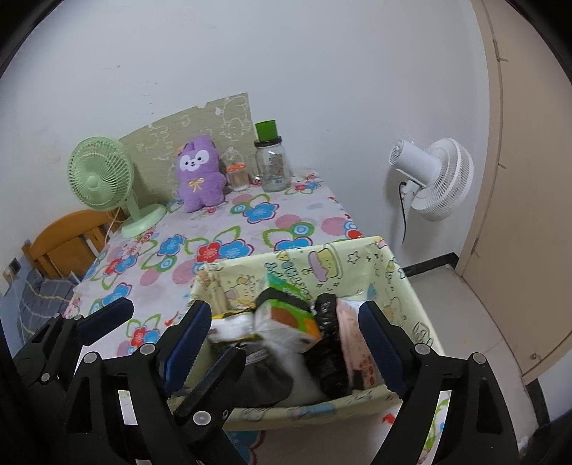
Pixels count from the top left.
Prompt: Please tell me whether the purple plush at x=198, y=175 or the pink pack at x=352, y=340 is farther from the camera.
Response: the purple plush

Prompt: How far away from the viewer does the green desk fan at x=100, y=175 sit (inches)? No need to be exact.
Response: about 15 in

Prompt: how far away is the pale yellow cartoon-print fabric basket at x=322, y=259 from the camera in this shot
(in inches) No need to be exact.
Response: about 9 in

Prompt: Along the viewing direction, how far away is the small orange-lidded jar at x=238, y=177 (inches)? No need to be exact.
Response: about 24 in

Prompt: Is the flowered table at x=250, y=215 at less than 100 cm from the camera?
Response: yes

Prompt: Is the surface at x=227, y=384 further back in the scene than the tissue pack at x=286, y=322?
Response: no

